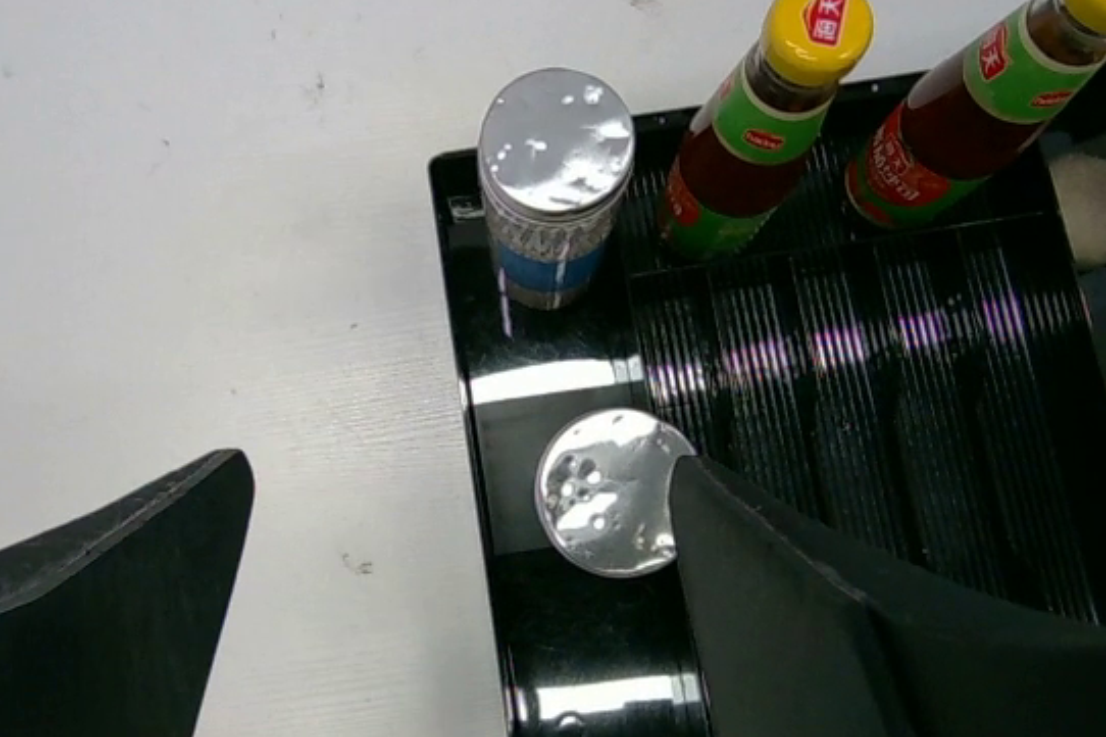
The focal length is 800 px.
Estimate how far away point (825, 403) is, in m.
0.41
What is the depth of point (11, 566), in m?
0.09
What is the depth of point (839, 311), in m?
0.42
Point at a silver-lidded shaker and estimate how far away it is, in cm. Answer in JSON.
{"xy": [554, 152], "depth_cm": 29.2}
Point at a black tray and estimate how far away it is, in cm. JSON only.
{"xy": [902, 384], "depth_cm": 41.4}
